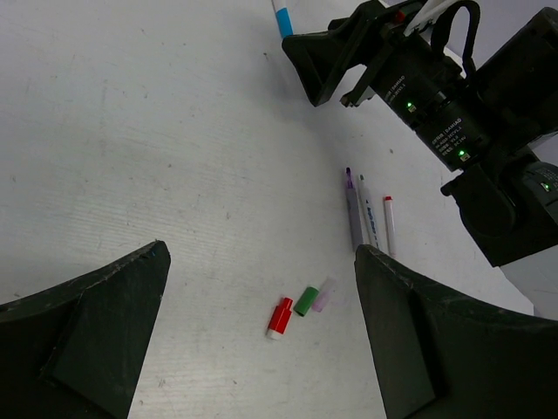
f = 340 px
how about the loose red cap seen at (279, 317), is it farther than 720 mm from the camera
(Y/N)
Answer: N.
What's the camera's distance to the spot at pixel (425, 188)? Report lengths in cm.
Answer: 48.5 cm.
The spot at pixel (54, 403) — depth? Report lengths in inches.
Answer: 3.0 in.
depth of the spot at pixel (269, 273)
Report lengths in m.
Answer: 0.340 m.
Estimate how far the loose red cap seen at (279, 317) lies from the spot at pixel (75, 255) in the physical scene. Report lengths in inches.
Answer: 7.3 in.
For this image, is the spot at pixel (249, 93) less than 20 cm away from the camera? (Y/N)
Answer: N.
